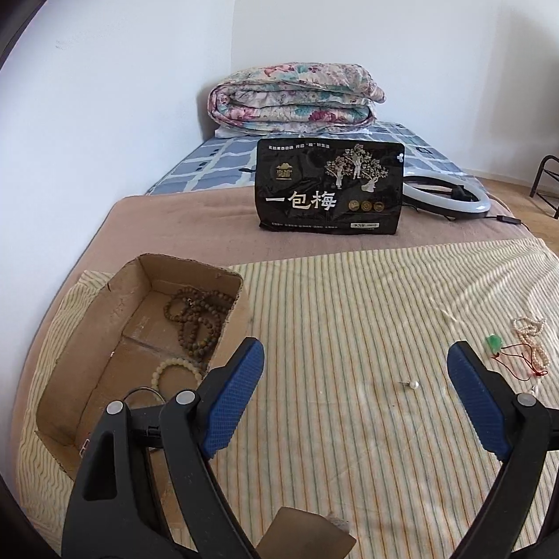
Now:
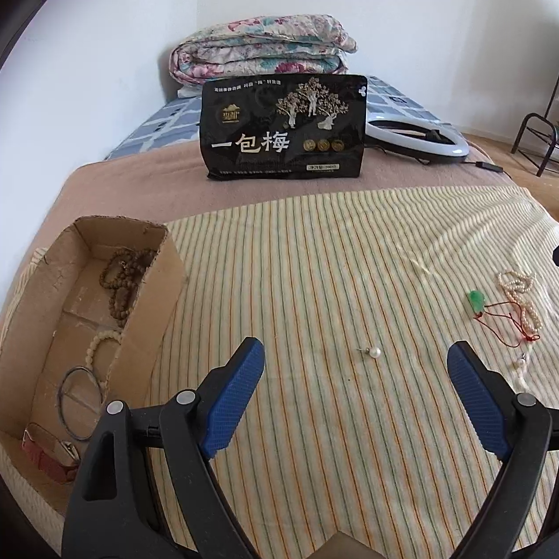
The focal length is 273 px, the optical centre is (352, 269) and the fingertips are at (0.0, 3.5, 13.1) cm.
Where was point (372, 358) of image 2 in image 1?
[412, 389]
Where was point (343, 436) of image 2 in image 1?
[388, 450]
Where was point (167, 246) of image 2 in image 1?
[243, 292]
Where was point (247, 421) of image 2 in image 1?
[310, 435]
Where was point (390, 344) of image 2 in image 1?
[425, 378]
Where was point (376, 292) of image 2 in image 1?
[414, 337]
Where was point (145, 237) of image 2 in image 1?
[217, 281]
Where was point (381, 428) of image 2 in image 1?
[418, 444]
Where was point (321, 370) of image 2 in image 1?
[371, 398]
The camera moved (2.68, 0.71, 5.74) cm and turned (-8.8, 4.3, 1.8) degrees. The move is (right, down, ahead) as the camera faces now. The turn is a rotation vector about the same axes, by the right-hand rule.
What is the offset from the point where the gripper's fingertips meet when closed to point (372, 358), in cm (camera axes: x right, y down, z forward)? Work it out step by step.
Match in image 1: (412, 389)
Lens distortion: too large to triangulate
Depth: about 21.0 cm
Right of the camera: about 1.6 cm
Down from the camera: about 7.1 cm
From the fingertips = (right, down, depth) - fingertips = (1.6, 7.1, 21.0) - (0.0, 3.5, 13.1) = (1.6, 3.6, 7.9) cm
Between the fingers? no
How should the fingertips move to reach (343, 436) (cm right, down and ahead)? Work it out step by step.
Match in image 1: (388, 450)
Lens distortion: too large to triangulate
Depth: about 16.7 cm
Right of the camera: about -0.7 cm
Down from the camera: about 11.8 cm
From the fingertips = (right, down, depth) - fingertips = (-0.7, 11.8, 16.7) - (0.0, 3.5, 13.1) = (-0.7, 8.3, 3.6) cm
Between the fingers? no
